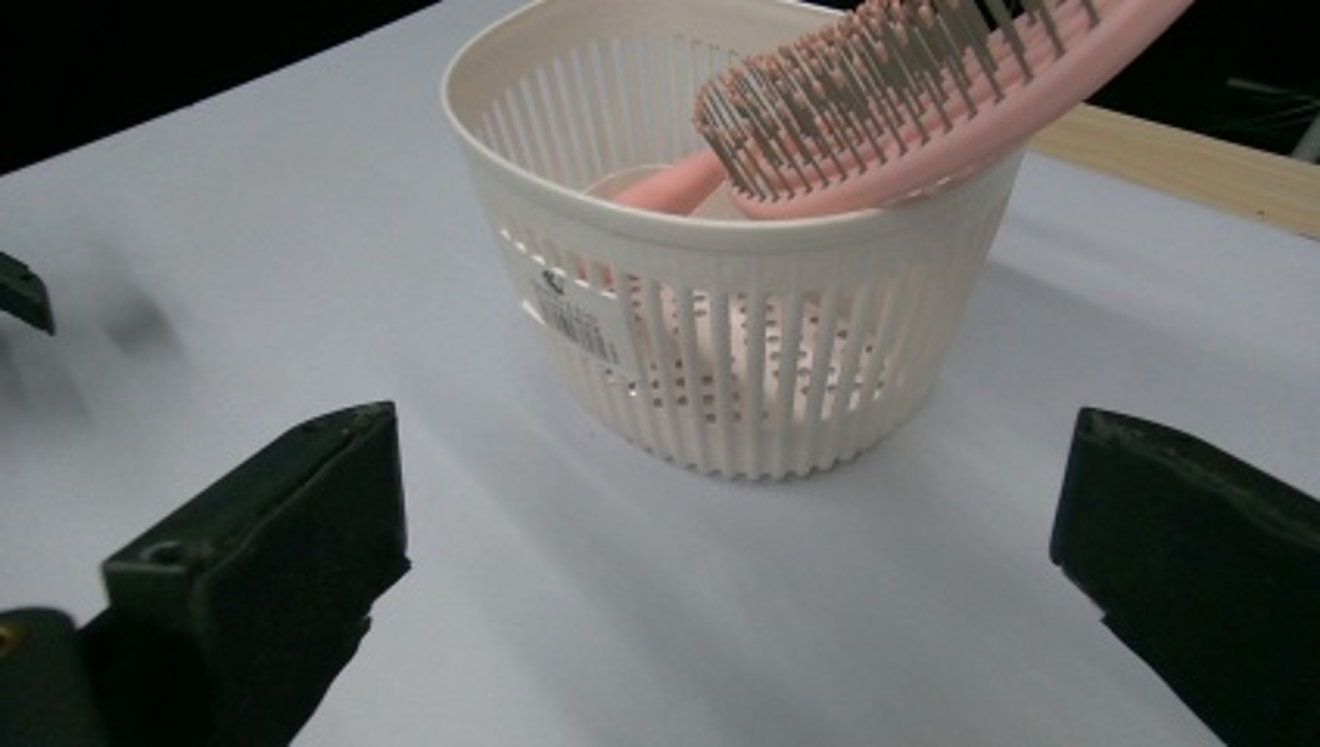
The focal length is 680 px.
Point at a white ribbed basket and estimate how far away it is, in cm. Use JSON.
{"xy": [748, 337], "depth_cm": 15.9}
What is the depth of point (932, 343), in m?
0.188
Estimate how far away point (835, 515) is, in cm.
20.1
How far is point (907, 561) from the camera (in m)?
0.190
